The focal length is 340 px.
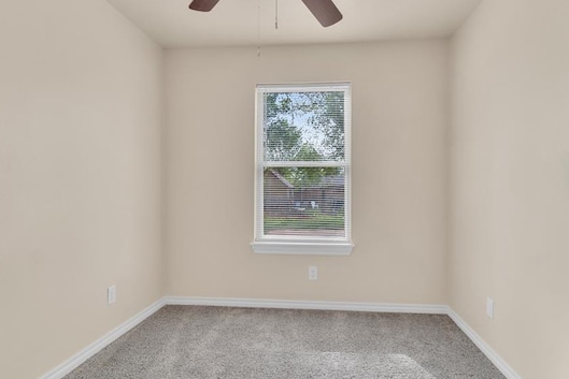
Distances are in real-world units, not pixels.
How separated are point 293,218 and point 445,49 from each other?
6.78 feet

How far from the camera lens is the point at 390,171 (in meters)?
3.07

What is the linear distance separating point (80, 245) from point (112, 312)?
2.11 ft

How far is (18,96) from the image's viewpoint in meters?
1.80

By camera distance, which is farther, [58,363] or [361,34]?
[361,34]

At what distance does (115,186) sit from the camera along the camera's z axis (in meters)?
2.59

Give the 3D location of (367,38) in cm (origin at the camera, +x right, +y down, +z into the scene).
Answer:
(74, -135, 300)

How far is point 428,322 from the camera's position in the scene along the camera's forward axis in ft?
9.25

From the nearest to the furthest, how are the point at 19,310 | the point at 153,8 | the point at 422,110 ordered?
1. the point at 19,310
2. the point at 153,8
3. the point at 422,110

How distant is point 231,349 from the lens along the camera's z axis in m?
2.38

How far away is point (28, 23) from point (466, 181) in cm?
305

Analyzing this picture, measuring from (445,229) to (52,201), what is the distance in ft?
9.89

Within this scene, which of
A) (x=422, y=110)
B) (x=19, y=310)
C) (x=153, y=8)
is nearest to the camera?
(x=19, y=310)

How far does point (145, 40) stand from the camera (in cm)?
298

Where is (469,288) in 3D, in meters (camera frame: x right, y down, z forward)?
(1.44, 0.77, 2.57)

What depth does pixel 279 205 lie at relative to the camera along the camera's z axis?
3.25 meters

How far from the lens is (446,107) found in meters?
3.01

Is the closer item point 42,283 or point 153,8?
point 42,283

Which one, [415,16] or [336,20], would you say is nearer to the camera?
[336,20]

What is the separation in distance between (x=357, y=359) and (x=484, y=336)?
2.99 ft

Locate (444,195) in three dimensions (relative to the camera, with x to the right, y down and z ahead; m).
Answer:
(1.46, 0.06, 3.02)

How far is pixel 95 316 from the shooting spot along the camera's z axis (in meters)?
2.36

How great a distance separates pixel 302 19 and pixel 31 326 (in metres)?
2.71
